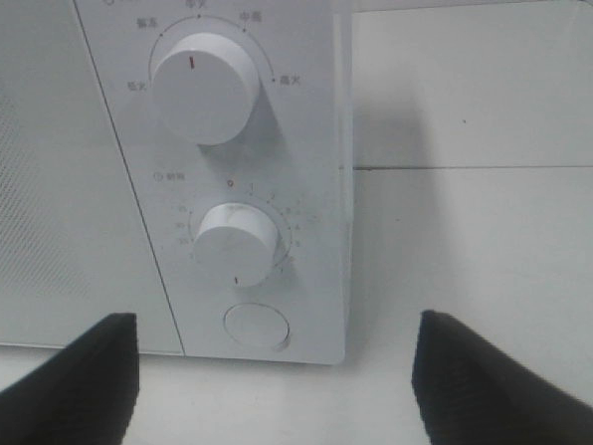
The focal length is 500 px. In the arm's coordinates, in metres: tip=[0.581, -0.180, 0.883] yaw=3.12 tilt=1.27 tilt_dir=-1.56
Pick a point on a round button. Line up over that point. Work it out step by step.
Round button: pixel (256, 326)
Where the gripper would land: below the image
Gap right in the image ≈ -0.016 m
Gap up in the image ≈ 0.103 m
Image right, in the arm's axes = (cos(yaw), sin(yaw)) = (cos(3.12), sin(3.12)) = (-1.000, 0.022)
Image up, in the arm's axes = (-sin(yaw), cos(yaw)) = (-0.022, -1.000)
Move = gap right * image right + gap up * image up = -0.016 * (-1.000, 0.022) + 0.103 * (-0.022, -1.000) = (0.014, -0.103) m
New position = tip + move = (0.581, -0.180) + (0.014, -0.103) = (0.595, -0.283) m
Length of the move = sqrt(0.014^2 + (-0.103)^2) = 0.104 m
Lined up already (within 0.02 m)? 0.104 >= 0.02, so no
